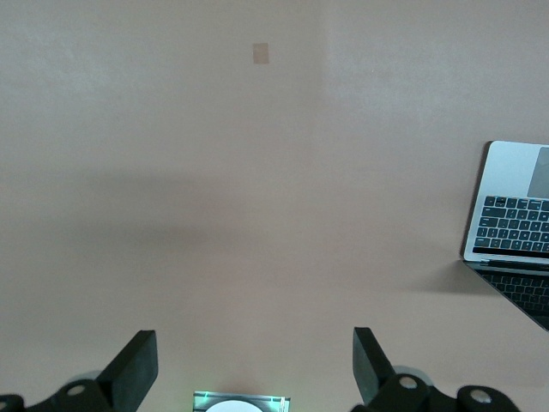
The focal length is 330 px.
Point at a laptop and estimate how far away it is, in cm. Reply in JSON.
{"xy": [506, 245], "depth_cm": 58.0}
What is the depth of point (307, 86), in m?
0.518
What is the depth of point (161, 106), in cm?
52.7
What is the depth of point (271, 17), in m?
0.494
